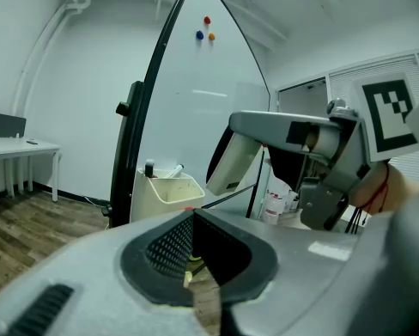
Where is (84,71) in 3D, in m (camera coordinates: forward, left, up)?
(0.918, 1.639, 1.249)

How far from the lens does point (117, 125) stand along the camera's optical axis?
1325mm

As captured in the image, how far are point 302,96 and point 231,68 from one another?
2107mm

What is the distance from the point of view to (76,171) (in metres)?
1.199

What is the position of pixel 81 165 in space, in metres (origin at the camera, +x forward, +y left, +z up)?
(1.219, 1.669, -0.029)

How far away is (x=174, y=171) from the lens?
307mm

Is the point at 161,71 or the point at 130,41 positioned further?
the point at 130,41

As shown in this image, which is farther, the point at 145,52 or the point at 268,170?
the point at 268,170

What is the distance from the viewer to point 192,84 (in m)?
0.298

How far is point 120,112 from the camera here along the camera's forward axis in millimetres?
179

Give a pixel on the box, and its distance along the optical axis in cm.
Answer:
(168,187), 25.1 cm

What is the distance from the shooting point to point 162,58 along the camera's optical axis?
206 millimetres

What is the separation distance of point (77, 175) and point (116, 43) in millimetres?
1968

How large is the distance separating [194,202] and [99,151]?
1750mm

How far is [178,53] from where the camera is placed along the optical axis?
0.232m

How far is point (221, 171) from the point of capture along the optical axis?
0.537 ft

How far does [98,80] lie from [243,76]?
181.0 centimetres

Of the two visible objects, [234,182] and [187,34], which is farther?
[187,34]
